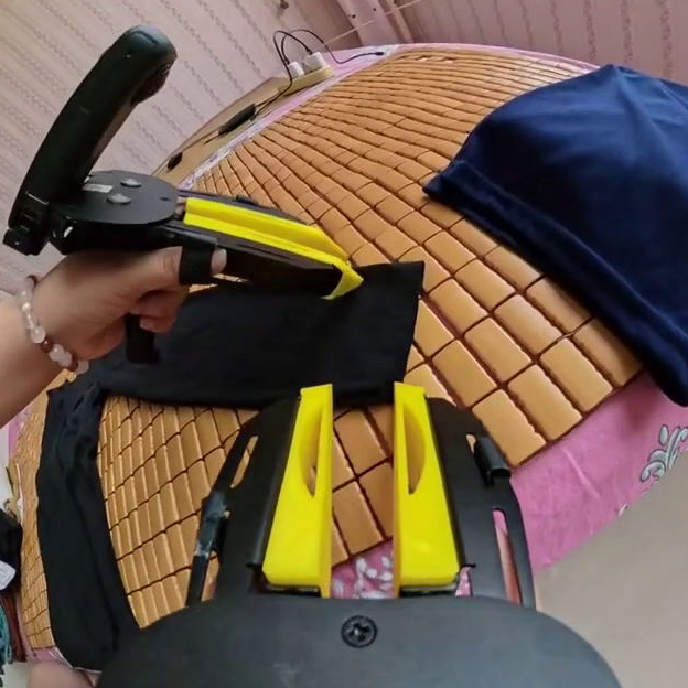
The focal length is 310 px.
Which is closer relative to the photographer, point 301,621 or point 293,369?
point 301,621

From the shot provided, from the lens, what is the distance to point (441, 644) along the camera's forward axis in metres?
0.033

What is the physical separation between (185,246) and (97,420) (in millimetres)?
340

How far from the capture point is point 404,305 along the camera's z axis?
176 mm

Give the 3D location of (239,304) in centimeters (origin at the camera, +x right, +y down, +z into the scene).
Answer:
(-8.4, -3.3, 24.3)

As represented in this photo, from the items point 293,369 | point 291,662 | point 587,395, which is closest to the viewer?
point 291,662

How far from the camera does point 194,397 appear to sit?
0.225 metres

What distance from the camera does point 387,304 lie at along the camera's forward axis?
0.182 m

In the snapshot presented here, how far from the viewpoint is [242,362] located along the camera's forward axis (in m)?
0.217

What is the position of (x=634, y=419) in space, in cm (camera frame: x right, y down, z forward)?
(12.7, 2.8, 9.5)

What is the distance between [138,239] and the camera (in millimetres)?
117

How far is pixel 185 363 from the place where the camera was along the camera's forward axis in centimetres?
24.8

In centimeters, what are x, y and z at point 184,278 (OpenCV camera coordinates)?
(-7.2, -3.1, 13.1)

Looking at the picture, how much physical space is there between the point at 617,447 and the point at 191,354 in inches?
11.57

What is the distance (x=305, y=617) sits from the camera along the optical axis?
0.039 m

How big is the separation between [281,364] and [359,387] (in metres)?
0.061

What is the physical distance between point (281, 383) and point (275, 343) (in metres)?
0.031

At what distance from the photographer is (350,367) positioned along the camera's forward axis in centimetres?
17.2

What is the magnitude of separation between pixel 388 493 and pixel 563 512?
3.20 inches

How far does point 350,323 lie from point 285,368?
0.050 meters

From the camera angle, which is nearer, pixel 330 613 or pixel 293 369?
pixel 330 613

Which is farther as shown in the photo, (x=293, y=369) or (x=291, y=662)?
(x=293, y=369)

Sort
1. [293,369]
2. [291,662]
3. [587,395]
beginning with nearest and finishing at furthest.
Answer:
[291,662] → [587,395] → [293,369]
